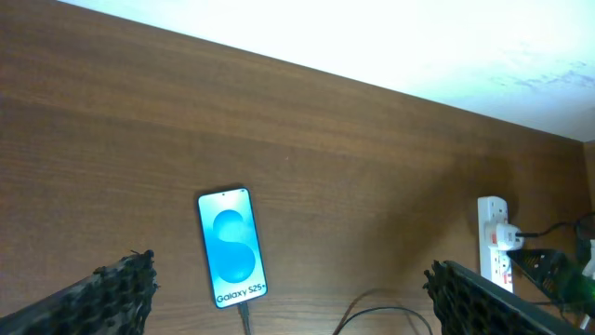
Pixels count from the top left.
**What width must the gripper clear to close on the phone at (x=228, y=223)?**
7.2 centimetres or so.

